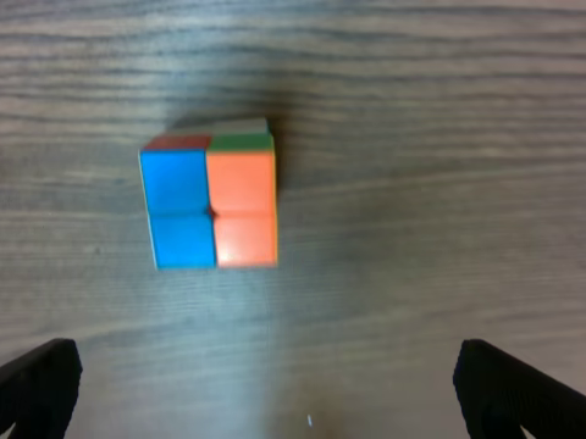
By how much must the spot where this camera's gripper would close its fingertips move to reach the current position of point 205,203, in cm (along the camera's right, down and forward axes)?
(-2.6, -4.1, 5.4)

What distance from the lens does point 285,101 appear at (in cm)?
18.5

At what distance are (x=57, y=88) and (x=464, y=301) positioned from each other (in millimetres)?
247

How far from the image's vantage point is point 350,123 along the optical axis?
192mm

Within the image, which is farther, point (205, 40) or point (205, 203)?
point (205, 40)

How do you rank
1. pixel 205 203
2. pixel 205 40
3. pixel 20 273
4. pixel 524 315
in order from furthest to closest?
1. pixel 524 315
2. pixel 20 273
3. pixel 205 40
4. pixel 205 203

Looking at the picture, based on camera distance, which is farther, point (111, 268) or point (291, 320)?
point (291, 320)

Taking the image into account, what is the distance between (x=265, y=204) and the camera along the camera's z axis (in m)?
0.151

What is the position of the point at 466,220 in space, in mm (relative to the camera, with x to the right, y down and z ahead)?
(93, 0, 220)

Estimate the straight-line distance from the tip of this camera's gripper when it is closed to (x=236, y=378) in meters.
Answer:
0.179

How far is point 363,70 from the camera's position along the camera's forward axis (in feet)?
0.598

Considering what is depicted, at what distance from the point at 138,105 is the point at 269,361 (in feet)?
0.563

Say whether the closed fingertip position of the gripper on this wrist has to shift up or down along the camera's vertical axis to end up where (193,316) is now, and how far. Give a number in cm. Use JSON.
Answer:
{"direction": "down", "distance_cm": 2.4}

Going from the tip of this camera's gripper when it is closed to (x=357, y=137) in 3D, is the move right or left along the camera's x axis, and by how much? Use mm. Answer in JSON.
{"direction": "right", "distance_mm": 39}

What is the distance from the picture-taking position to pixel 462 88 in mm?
190

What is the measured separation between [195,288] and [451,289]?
0.488 ft

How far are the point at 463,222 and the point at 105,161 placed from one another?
0.621 ft

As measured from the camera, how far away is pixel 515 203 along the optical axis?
21.8cm

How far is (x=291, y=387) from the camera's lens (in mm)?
264

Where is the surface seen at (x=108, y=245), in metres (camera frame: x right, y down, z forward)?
(-0.101, 0.014, 0.209)

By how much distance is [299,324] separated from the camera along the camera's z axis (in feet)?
0.794

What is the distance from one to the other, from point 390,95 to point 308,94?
0.126 ft

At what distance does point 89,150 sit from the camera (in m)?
0.186

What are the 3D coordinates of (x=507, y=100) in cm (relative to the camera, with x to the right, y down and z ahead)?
(10.1, -5.6, 19.4)

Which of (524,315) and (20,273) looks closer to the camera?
(20,273)

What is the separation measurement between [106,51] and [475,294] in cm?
23.6

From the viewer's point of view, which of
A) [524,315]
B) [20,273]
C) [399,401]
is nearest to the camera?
[20,273]
